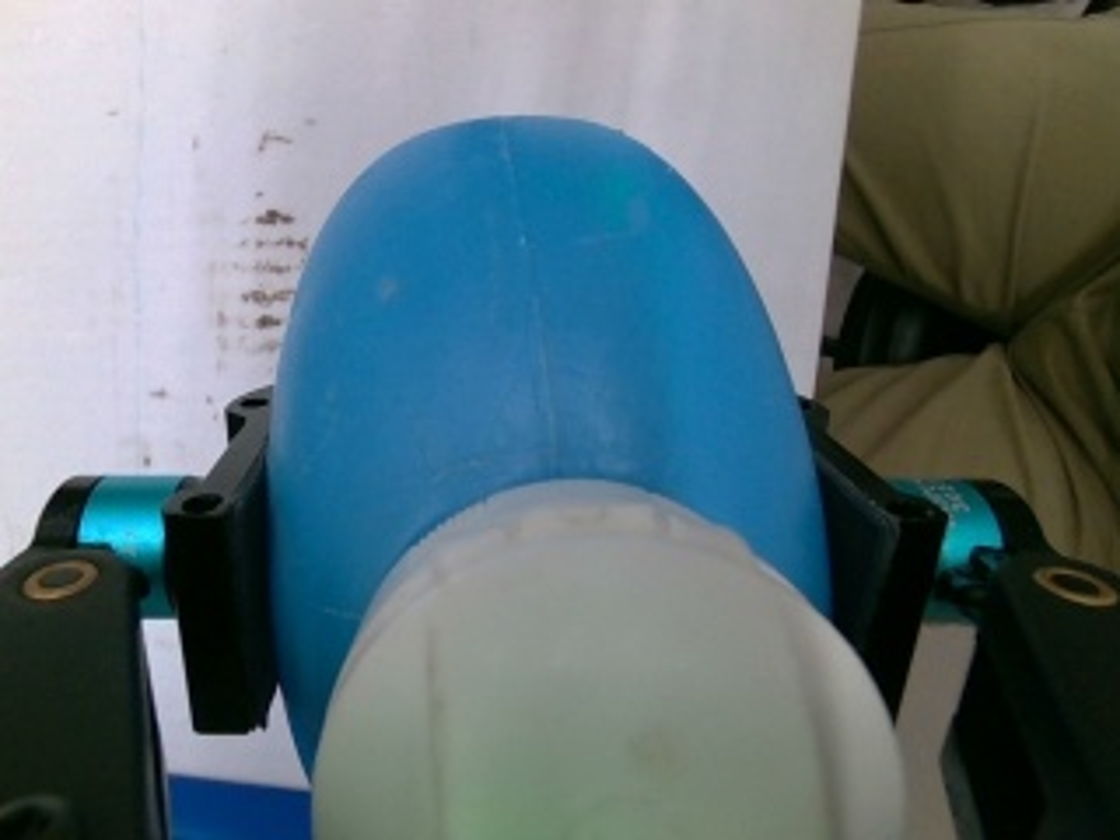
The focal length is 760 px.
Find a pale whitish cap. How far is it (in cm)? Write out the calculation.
Location: (603, 687)
Edges: (348, 661), (855, 661)
Size in pixels = 855 − 348 = 507 px
Physical size ≈ 3.8 cm
Distance from the camera = focal length × physical size ÷ size in pixels = 760 × 3.8 ÷ 507 = 5.7 cm
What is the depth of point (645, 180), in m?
0.098
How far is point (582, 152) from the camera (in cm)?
10.0
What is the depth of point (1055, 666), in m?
0.062
